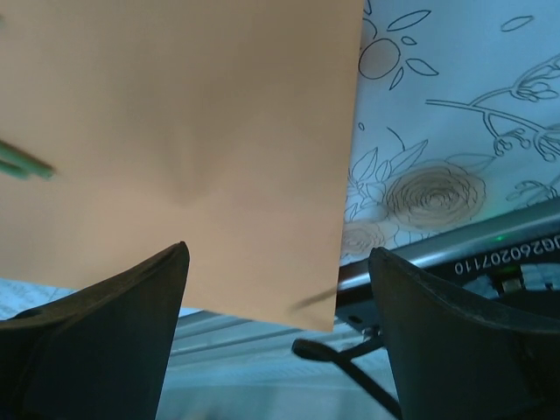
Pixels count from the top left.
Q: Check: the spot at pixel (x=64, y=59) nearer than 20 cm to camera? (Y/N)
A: Y
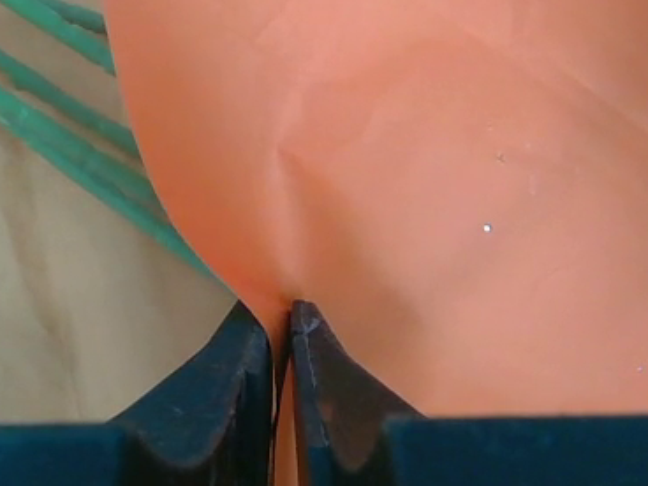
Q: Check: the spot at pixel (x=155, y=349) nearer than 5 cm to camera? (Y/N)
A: N
